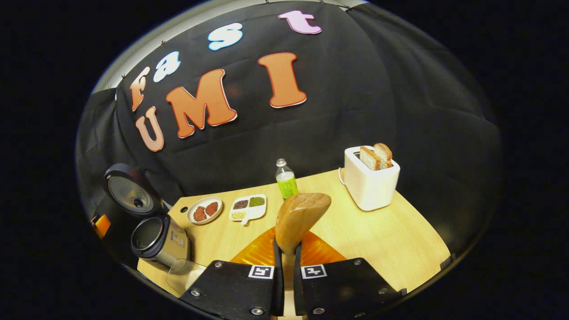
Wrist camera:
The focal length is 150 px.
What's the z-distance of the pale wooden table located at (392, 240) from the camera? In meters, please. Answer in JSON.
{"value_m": 0.24}

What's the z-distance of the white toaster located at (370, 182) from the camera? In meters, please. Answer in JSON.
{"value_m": 0.33}

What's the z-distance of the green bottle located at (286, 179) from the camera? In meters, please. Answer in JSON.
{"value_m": 0.45}

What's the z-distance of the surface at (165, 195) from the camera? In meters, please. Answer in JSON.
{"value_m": 0.85}

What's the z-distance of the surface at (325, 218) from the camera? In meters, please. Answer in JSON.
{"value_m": 0.42}

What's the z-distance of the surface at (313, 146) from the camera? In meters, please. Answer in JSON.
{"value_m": 0.68}

